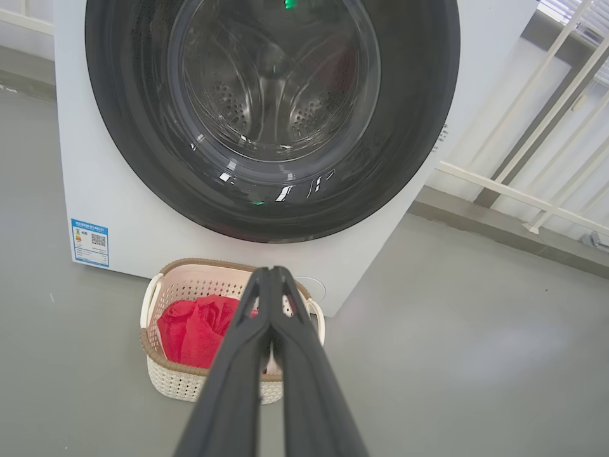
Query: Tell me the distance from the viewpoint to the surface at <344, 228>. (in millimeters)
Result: The depth is 529 mm.
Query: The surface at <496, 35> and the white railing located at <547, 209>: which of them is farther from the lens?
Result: The white railing located at <547, 209> is more distant.
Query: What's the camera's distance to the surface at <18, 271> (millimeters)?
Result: 554 mm, roughly.
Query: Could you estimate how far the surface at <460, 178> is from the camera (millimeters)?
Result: About 1490 mm.
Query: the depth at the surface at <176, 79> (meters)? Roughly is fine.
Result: It's roughly 0.43 m from the lens.
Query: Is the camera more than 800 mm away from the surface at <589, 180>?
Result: yep
